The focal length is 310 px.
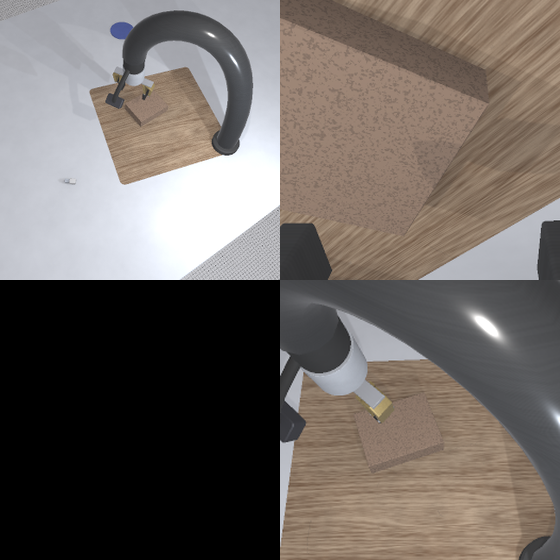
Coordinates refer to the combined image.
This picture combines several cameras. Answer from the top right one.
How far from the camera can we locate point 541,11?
0.134 metres

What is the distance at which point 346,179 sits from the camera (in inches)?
6.99

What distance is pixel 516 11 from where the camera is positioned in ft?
0.448

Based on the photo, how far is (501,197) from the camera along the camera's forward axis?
228mm

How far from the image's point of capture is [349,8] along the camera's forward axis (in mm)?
147

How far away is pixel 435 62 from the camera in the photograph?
0.143 metres

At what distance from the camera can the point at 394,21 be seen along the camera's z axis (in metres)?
0.149

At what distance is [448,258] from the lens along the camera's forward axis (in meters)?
0.292
